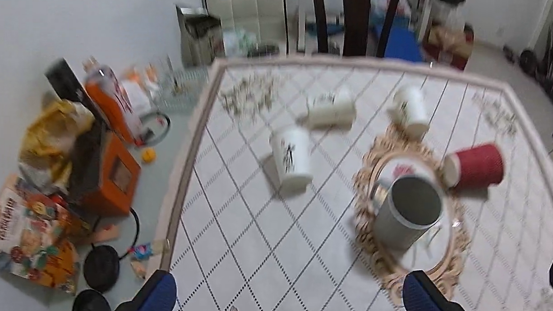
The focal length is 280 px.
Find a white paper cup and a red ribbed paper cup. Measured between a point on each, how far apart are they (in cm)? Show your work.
White paper cup: at (289, 143), depth ≈ 45.4 cm
Red ribbed paper cup: at (477, 167), depth ≈ 41.5 cm
Offset across the image ≈ 34.3 cm
Depth offset = 45.4 - 41.5 = 3.9 cm
Straight-line distance = √(offset across the image² + depth offset²) = √(34.3² + 3.9²) = 34.5 cm
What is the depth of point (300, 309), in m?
0.38
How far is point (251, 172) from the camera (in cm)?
50.5
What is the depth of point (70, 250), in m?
0.40
